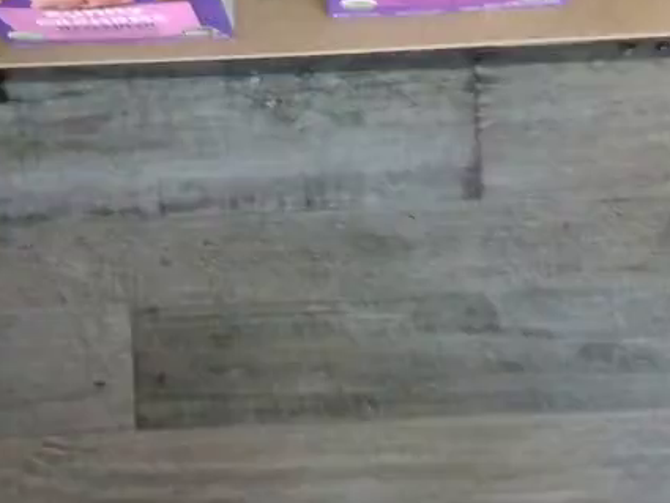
Guess how far pixel (221,390) is from the lens.
[A] 24.8 in [B] 44.0 in [C] 14.0 in [D] 77.9 in
Answer: A
Are the camera and pixel (391,407) separated by more than 10 in?
[A] Yes [B] No
Answer: A
Quick one: depth of pixel (336,489)?
[A] 50.2 in [B] 24.5 in
Answer: B
